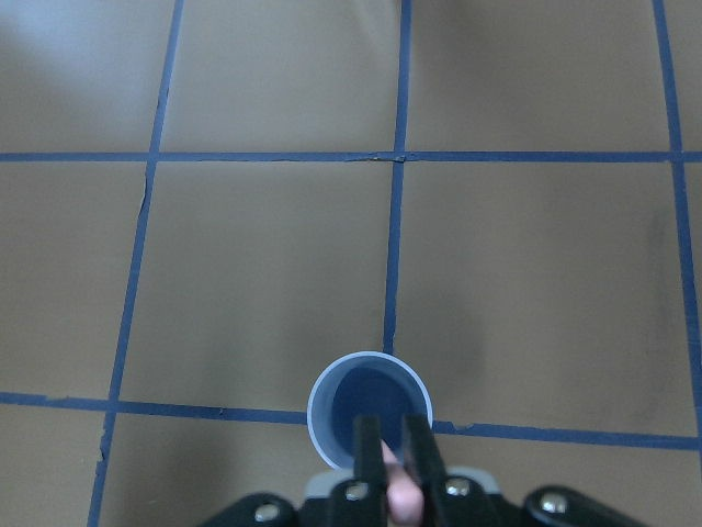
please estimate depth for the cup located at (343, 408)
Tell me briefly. Somewhere near 0.397 meters.
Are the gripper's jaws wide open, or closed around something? Closed around something pink
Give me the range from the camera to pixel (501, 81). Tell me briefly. Maybe 0.478 meters.
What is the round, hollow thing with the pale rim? A cup
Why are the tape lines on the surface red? They aren't red; they're blue
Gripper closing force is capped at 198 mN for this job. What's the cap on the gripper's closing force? 198 mN
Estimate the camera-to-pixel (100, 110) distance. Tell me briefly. Estimated at 0.525 meters.
